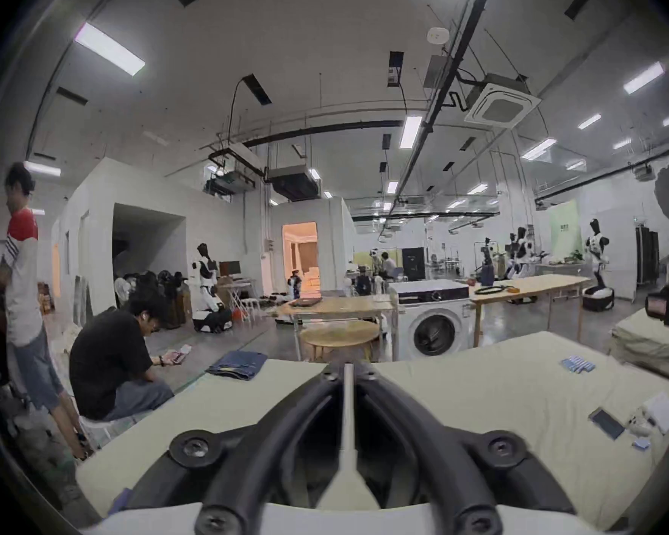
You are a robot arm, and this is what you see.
The depth offset of the spot at pixel (384, 165) relative to the spot at pixel (249, 180) is 2.77 m.
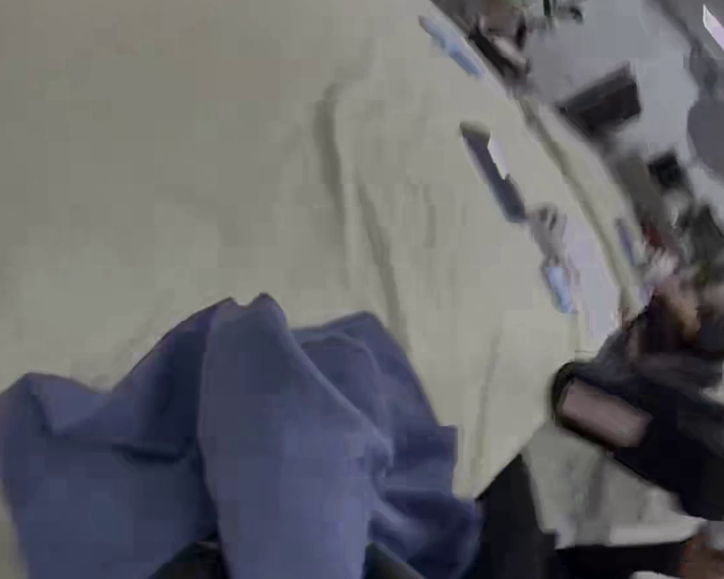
The depth offset of the spot at pixel (484, 486) relative to the spot at pixel (183, 231) is 0.09 m.
